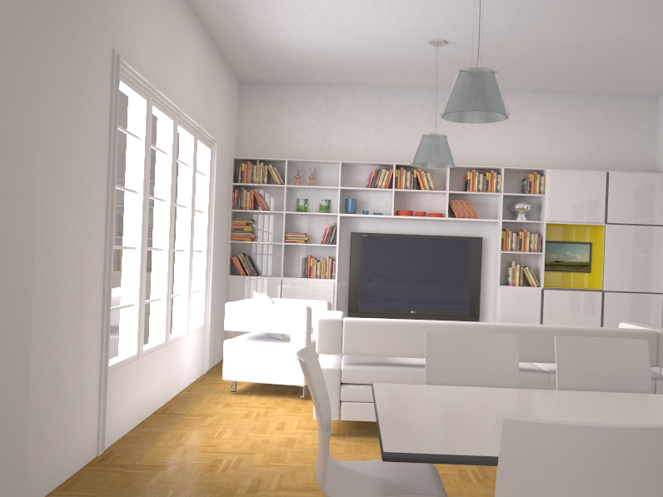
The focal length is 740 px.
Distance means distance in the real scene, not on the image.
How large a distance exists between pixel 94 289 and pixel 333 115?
5615 mm

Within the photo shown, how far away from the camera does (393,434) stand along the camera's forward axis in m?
2.38

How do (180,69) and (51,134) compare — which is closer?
(51,134)

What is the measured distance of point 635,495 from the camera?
68.9 inches

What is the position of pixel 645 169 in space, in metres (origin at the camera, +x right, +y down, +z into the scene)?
(4.02, -1.01, 9.37)

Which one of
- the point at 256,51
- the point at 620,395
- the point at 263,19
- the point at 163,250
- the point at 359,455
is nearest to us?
the point at 620,395

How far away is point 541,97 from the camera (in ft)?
30.9

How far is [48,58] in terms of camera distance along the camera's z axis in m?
3.68

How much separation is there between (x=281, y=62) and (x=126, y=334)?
4.35 meters

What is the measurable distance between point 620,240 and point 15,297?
25.2 feet

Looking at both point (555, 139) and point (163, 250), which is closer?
point (163, 250)

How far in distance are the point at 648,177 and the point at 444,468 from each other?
5.88 m

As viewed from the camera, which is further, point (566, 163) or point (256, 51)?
point (566, 163)

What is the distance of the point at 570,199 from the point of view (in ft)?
29.6

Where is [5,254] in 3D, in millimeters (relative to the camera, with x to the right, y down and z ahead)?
(-1273, 23, 2910)

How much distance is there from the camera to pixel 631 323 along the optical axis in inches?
230

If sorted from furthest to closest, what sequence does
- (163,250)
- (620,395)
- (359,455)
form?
(163,250) → (359,455) → (620,395)

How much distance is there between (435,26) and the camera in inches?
274

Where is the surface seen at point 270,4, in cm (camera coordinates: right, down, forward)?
(-54, -216, 656)

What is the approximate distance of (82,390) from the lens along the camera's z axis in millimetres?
4292

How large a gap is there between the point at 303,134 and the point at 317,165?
1.50 feet

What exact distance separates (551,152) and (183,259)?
16.6 ft

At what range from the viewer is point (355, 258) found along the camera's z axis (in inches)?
366
